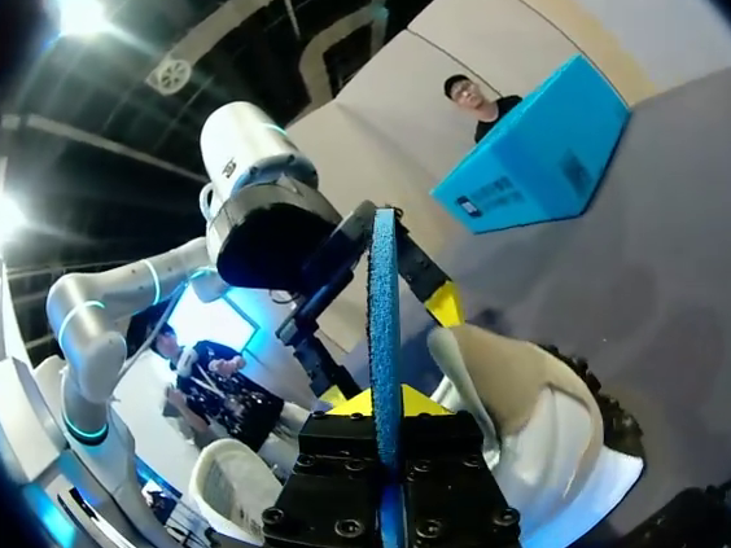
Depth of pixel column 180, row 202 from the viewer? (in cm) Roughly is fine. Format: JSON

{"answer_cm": 412}

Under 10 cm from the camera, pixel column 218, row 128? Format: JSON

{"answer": false}

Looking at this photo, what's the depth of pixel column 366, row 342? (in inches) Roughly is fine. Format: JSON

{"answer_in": 30}

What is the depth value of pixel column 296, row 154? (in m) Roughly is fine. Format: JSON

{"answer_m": 0.22}

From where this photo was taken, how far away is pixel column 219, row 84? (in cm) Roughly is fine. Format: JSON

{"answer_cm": 310}

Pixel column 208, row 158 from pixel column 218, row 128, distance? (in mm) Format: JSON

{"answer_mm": 38}

